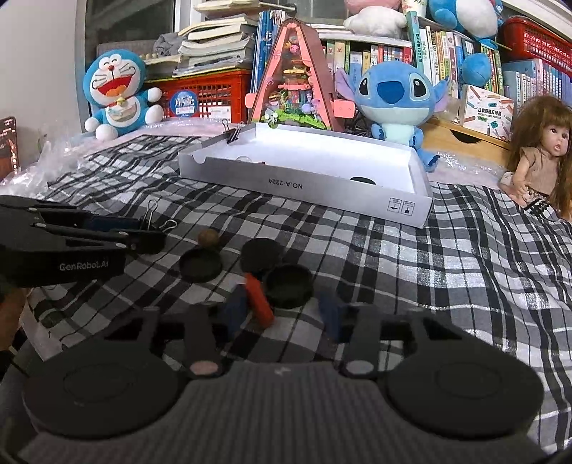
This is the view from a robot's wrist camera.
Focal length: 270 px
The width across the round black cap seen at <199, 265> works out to 3.3 centimeters.
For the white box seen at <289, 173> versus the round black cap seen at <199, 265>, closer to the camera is the round black cap.
